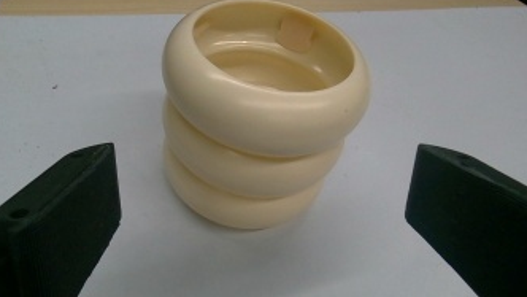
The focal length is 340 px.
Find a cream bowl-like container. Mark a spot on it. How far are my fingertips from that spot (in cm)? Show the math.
Where the fingertips would meet: pixel (272, 177), depth ≈ 11.2 cm
Cream bowl-like container: pixel (265, 69), depth ≈ 21.6 cm
Forward = object depth − fingertip depth = 21.6 − 11.2 = 10.4 cm
Right of the fingertips ≈ 0.6 cm
Down from the fingertips ≈ -6.2 cm
Straight-line distance = √(forward² + right² + down²) = √(10.4² + 0.6² + (-6.2)²) = 12.1 cm
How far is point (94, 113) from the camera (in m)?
0.257
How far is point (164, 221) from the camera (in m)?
0.209
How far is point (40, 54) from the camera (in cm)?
29.0
